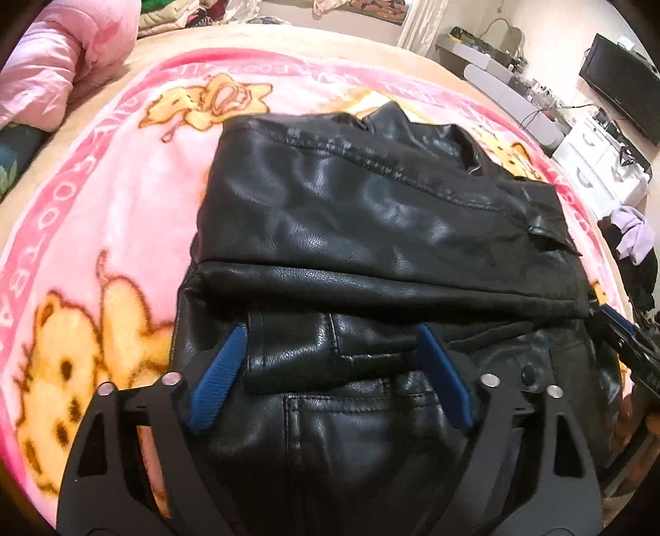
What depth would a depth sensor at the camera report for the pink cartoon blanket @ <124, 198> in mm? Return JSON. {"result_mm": 163}
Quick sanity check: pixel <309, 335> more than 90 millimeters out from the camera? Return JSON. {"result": true}
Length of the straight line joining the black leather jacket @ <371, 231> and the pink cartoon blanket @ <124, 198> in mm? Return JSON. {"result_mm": 207}
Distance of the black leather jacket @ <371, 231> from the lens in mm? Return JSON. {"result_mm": 138}
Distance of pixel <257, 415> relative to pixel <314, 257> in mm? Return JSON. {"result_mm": 80}
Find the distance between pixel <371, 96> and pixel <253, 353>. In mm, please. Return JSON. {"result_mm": 436}
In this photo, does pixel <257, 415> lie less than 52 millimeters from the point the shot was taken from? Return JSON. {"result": false}
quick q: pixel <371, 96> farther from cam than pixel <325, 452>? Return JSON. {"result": true}
